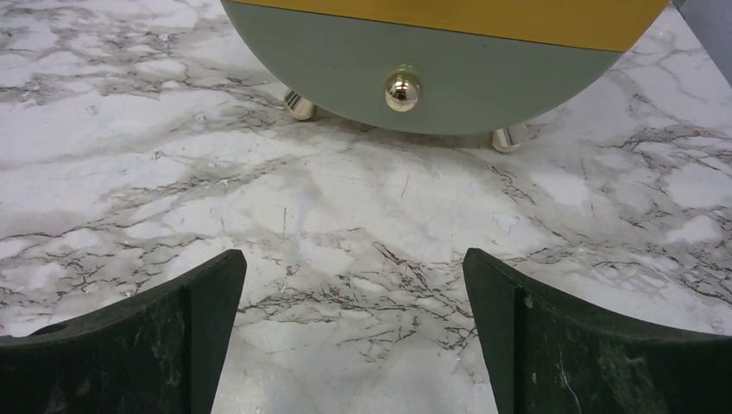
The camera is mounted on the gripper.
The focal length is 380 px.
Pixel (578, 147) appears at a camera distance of 280 millimetres.
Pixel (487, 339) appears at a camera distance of 124 millimetres.
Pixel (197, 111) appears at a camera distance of 292 millimetres.
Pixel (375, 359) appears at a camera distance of 192 millimetres.
